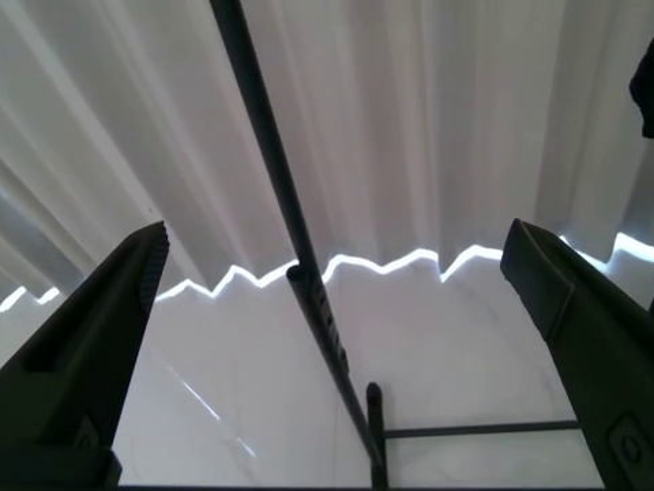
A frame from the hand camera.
What distance is the point at (312, 123) from the camera at? Give it in meters. Just the number. -> 1.078
Range to the point at (210, 329)? Give it in meters. Just the number. -> 1.423
How long would a straight line from the point at (477, 139) to the point at (432, 250) be? Give it in meters. Just the number. -> 0.392
